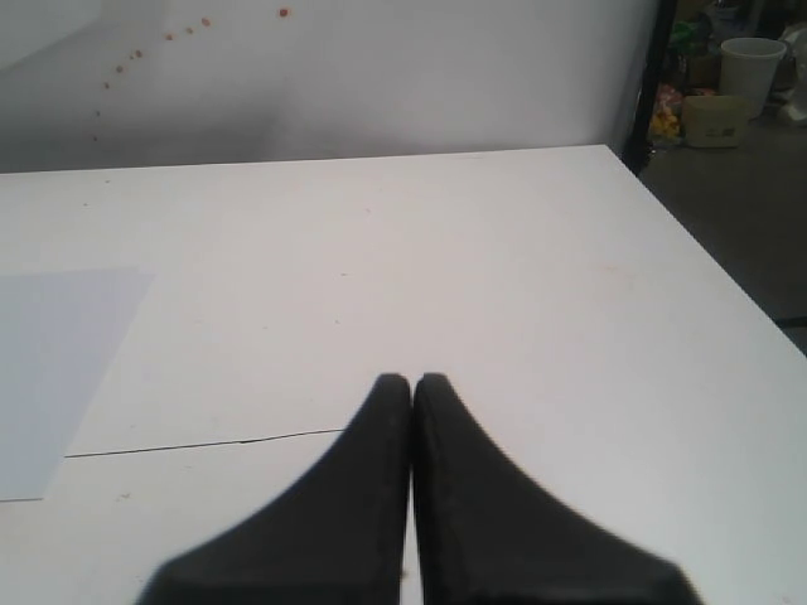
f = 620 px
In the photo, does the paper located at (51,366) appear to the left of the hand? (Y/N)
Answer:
Y.
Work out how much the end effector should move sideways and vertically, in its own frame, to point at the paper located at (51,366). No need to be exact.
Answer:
Left by 23cm, then down by 12cm.
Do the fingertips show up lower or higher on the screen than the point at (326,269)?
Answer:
Lower.
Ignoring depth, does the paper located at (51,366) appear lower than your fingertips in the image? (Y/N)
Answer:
N.
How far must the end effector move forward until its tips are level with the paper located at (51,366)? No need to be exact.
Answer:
26cm.
